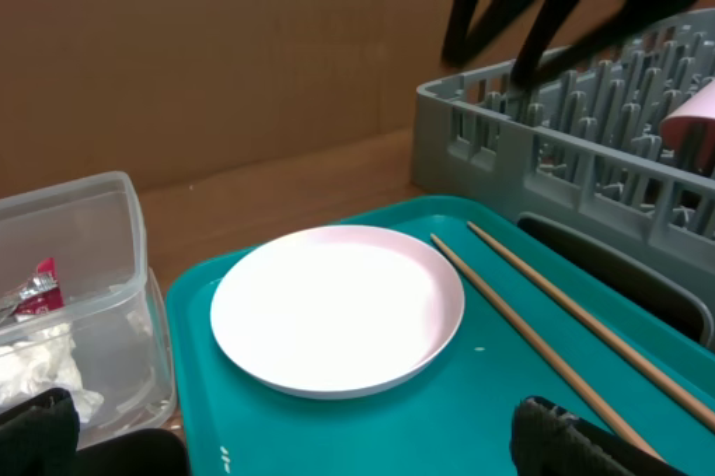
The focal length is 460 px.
Check the distance from my fingertips to the plate at (338, 303). -> roughly 257 mm
